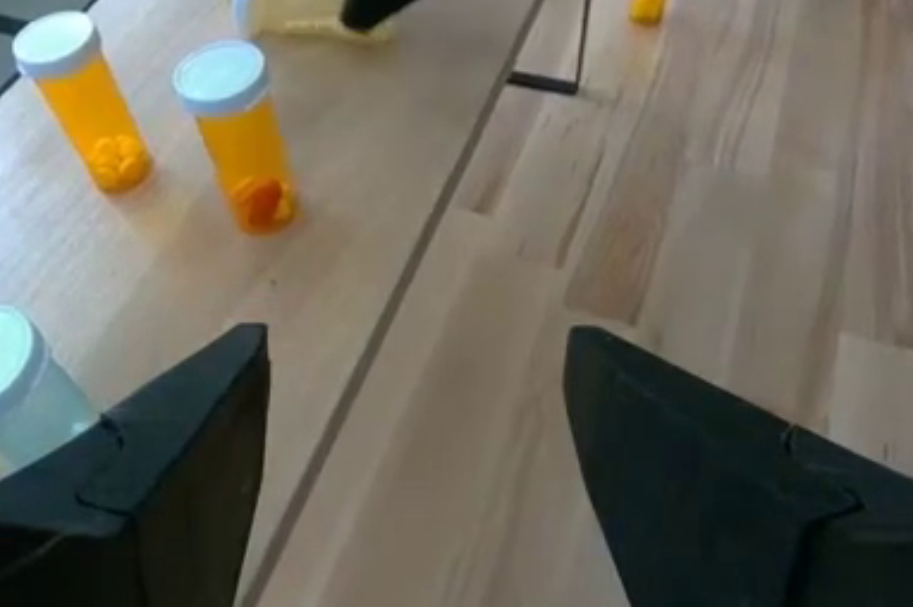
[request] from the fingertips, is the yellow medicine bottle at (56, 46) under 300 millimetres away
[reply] yes
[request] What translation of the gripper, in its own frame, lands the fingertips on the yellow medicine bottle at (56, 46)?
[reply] left 104 millimetres / up 27 millimetres / forward 145 millimetres
